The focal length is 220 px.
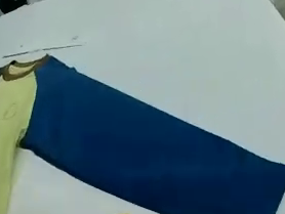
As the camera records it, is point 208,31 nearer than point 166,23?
Yes

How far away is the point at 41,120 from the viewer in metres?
0.277

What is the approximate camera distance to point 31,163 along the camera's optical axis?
0.771 feet

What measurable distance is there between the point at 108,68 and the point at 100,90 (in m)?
0.061

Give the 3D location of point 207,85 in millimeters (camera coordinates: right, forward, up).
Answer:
(86, 278, 29)

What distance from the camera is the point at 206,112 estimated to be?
244 mm

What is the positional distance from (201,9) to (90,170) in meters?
0.467

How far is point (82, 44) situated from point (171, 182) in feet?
1.172

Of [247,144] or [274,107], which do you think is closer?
[247,144]

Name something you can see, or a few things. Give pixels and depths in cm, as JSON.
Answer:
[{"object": "blue sleeve", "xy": [152, 154], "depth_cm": 21.3}]

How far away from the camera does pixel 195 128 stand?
22.7 cm

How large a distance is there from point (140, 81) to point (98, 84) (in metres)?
0.063

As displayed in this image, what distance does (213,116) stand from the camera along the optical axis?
0.237m

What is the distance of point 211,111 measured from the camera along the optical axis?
0.244 metres

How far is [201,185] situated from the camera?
0.586 feet

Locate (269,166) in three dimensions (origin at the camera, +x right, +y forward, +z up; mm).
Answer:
(119, 175, -58)

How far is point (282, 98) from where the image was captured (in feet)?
0.780

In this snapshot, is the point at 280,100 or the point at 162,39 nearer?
the point at 280,100
